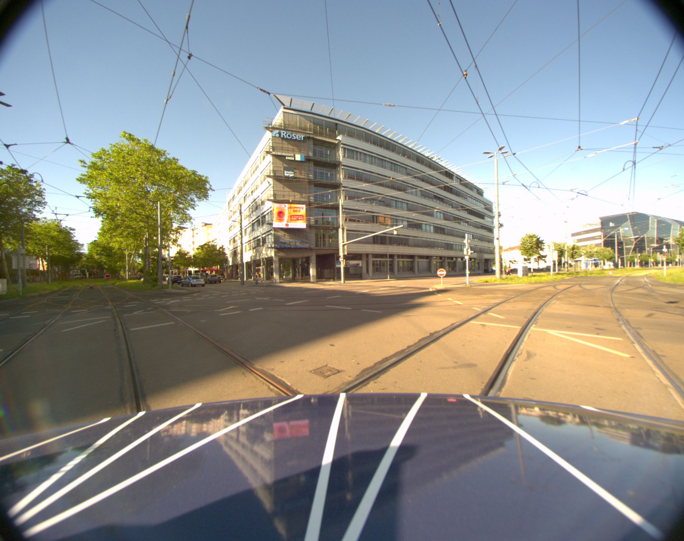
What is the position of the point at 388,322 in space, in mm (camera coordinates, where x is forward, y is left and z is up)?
(7893, -1472, -1606)

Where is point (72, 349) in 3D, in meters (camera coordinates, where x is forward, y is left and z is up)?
(5.73, 6.47, -1.80)

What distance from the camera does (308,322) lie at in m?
7.93

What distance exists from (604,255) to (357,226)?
210ft

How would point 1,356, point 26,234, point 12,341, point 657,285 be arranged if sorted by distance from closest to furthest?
point 1,356, point 12,341, point 657,285, point 26,234

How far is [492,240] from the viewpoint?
7381 cm

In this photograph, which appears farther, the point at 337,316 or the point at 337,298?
the point at 337,298

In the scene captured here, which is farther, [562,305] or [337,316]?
[562,305]

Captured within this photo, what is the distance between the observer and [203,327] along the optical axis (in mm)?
7719

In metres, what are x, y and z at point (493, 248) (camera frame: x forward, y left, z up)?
(74.17, -46.23, 7.61)

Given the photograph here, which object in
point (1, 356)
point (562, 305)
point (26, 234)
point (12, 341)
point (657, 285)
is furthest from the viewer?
point (26, 234)

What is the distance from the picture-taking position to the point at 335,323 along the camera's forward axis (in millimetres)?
7594

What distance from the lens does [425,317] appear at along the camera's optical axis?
28.1 ft

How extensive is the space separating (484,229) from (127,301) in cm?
7750

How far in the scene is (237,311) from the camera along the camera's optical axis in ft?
35.6

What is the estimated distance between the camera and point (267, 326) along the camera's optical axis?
7.63m

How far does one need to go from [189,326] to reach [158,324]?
1599 millimetres

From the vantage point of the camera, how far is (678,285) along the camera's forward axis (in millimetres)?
19575

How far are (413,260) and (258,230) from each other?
2898 centimetres

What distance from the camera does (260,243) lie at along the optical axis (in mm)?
40020

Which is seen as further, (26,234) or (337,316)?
(26,234)

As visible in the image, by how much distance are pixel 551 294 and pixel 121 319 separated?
74.9ft

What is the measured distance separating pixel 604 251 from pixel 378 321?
8074 centimetres
